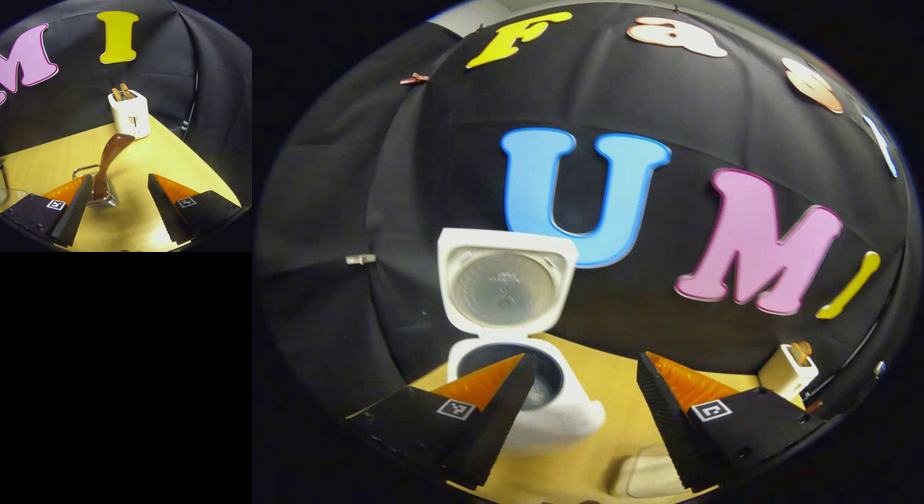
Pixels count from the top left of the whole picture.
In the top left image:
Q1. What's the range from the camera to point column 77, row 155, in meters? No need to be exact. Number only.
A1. 0.39

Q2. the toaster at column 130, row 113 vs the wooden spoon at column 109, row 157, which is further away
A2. toaster

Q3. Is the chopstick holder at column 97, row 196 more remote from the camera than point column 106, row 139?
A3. No

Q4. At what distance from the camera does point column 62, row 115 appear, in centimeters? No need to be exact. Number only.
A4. 44

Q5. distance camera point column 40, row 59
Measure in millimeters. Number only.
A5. 229

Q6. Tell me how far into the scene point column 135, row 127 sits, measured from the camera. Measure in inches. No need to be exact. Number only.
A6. 16

